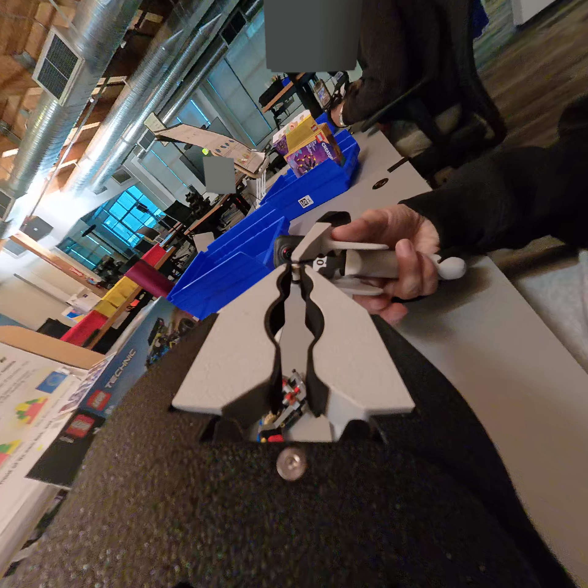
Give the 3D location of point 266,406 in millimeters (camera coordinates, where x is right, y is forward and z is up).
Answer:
(-8, 72, -33)

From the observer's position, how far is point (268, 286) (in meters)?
0.113

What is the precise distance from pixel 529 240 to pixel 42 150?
17.379ft

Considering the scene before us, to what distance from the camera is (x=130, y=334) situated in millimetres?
378

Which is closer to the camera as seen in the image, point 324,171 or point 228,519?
point 228,519

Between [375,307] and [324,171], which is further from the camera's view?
[324,171]

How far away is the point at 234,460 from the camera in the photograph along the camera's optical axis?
1.98 inches

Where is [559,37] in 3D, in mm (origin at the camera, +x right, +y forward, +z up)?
(2070, 1922, 2000)

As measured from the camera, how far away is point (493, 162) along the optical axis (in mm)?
238

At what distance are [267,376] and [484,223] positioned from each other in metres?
0.270

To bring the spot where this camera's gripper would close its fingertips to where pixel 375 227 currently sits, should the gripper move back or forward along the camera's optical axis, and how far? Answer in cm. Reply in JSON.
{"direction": "forward", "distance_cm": 6.3}

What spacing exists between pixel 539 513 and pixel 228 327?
190mm

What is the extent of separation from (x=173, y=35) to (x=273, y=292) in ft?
19.724

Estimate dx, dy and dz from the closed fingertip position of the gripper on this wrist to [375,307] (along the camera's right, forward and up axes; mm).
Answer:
(72, 66, -26)

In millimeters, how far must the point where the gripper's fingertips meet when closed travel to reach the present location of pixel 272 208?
499

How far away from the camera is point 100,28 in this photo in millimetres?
2534

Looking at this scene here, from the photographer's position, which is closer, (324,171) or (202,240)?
(324,171)

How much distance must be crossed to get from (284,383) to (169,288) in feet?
1.759

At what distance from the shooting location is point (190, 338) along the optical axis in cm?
8.5

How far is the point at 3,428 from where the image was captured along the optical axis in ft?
1.088

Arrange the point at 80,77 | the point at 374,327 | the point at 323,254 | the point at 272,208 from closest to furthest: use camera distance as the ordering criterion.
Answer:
the point at 374,327 < the point at 323,254 < the point at 272,208 < the point at 80,77

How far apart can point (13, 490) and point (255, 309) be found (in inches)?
17.64

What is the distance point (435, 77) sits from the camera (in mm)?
804

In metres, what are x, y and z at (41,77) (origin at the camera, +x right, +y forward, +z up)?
(-2.848, 2.786, 2.440)

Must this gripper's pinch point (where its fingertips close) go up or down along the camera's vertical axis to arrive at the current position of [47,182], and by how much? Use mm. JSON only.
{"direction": "up", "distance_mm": 1950}

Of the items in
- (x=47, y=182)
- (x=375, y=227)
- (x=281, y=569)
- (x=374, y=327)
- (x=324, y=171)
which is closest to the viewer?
(x=281, y=569)

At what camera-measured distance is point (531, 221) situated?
0.229m
